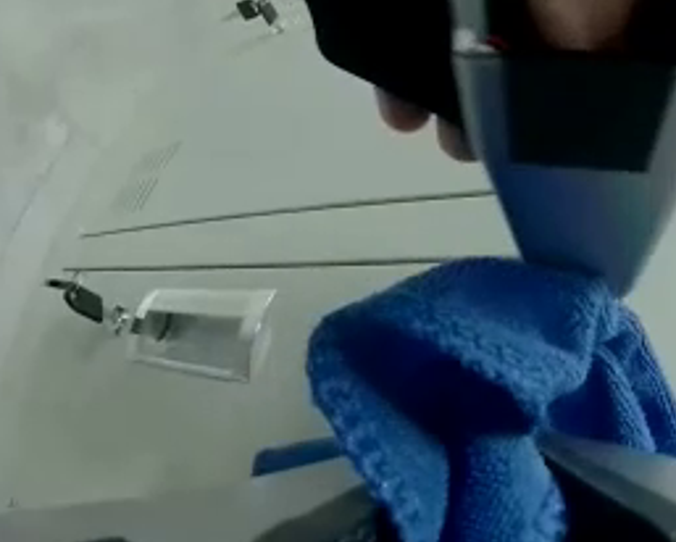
distance from camera to the surface at 272,172 (inches) ... 9.5
distance camera to the surface at 206,390 (inches) ... 7.6
distance camera to the surface at 661,480 (inches) ... 2.2
the surface at 327,248 depth from viewpoint (inches) ... 7.4
